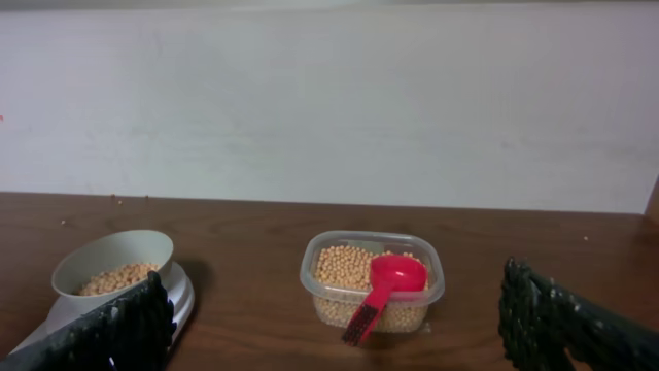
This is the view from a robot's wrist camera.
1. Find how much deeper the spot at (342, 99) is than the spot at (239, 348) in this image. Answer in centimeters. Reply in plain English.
About 23.1 cm.
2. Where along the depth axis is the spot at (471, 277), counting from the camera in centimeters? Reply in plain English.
Its depth is about 46.6 cm.
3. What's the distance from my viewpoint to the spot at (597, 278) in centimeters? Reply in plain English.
Looks like 46.6 cm.
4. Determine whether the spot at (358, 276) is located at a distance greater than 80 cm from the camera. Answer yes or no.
no
